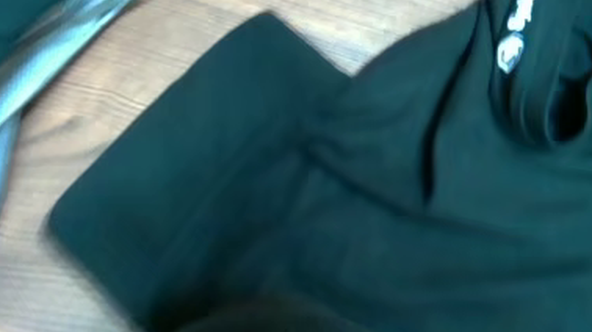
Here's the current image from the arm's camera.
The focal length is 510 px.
d(the surface at (357, 83), the surface at (274, 99)) = 4.9 centimeters.
measured depth of the surface at (459, 71) = 31.1 centimeters.
dist the surface at (210, 144) to the surface at (237, 35) = 7.3 centimeters.
